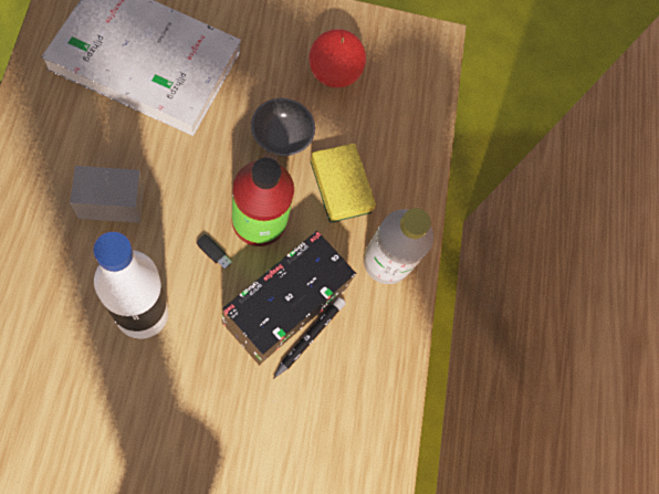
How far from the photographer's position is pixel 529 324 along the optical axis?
113.8cm

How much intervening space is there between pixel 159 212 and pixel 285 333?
228 mm

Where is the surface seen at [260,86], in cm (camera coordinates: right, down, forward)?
(-9.0, -20.8, 90.0)

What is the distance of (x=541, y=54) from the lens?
1838 mm

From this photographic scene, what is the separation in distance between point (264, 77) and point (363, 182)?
0.650 feet

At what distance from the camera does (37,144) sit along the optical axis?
0.830 m

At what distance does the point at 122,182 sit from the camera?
77.8cm

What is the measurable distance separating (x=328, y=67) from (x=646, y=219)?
429mm

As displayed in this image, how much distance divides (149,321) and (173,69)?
331 mm

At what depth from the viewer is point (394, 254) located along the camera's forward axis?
749 mm

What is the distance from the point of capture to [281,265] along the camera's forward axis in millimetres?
750

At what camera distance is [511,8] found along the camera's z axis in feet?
6.141

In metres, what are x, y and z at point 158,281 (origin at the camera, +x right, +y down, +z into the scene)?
(-0.164, 0.033, 0.660)

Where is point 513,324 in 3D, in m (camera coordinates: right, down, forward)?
(0.318, 0.134, 1.205)

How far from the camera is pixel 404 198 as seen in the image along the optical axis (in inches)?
34.64

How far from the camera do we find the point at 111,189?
2.538ft
